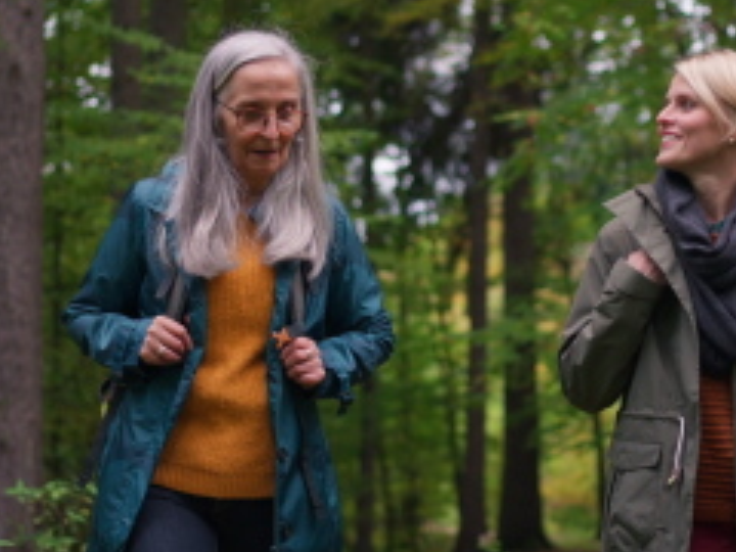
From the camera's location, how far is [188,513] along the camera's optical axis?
12.9ft

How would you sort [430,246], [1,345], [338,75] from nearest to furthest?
1. [1,345]
2. [338,75]
3. [430,246]

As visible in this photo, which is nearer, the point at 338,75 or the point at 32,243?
the point at 32,243

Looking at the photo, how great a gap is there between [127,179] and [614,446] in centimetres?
1095

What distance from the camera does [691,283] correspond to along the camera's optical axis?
380 cm

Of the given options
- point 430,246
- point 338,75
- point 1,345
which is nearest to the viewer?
point 1,345

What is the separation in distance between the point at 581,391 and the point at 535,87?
1423 centimetres

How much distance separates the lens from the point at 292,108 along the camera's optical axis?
413 centimetres

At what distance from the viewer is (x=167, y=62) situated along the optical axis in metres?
13.4

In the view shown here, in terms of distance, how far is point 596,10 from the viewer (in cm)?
1350

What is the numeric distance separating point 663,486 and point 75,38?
16.5 m

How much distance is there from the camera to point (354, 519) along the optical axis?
26694 mm

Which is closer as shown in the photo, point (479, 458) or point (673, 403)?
point (673, 403)

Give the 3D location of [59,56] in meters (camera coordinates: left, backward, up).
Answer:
(3.65, -19.17, 2.61)

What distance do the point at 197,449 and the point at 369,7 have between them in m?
16.5

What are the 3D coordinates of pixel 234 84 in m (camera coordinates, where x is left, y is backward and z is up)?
(0.34, -4.11, 0.49)

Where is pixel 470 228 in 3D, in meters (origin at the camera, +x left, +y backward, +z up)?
(-1.47, -22.74, 0.68)

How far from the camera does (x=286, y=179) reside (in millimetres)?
4164

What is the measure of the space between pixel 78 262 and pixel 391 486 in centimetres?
1041

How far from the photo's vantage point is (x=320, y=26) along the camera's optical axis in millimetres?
20002

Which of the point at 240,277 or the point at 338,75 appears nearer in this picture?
the point at 240,277

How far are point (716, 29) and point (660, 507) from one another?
10.1 meters

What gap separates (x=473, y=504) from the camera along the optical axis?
22.2 metres
